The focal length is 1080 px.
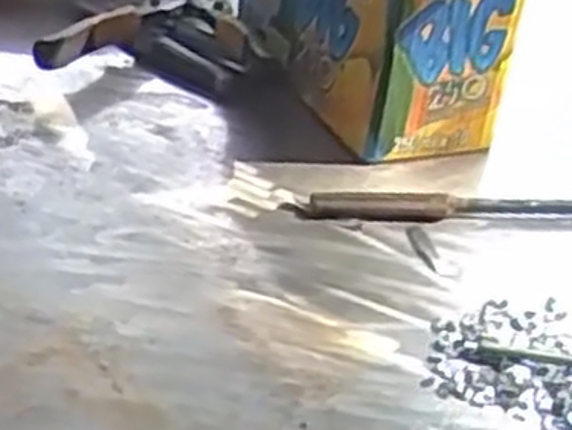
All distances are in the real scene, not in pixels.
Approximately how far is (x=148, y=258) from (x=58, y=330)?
0.086 m

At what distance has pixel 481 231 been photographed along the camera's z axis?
68.5 cm

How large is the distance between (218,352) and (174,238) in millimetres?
110

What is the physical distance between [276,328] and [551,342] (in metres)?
0.144

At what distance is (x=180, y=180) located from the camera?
2.273 ft

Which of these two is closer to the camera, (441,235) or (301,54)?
(441,235)

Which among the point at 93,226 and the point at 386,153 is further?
the point at 386,153

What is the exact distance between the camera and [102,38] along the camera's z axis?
81.5 centimetres

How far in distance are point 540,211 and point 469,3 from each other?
5.43 inches

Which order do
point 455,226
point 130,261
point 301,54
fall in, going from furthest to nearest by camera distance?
point 301,54 → point 455,226 → point 130,261

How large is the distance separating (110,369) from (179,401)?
0.135 ft

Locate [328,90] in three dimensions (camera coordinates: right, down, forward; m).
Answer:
(0.030, -0.088, 0.769)

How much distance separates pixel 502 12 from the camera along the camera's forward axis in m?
0.704

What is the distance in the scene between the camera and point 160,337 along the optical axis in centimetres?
55.6

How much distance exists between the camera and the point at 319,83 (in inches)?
30.57

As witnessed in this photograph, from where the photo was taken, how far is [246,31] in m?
0.807

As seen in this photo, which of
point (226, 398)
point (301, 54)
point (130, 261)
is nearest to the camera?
point (226, 398)

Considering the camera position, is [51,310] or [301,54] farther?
[301,54]

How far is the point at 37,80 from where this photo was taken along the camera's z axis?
78.7cm

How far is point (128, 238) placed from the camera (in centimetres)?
63.5

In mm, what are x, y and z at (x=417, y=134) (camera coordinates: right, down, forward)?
(86, -53, 732)

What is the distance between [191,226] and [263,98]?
0.605ft

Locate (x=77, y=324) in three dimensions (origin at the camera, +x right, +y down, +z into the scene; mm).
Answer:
(-110, 58, 559)
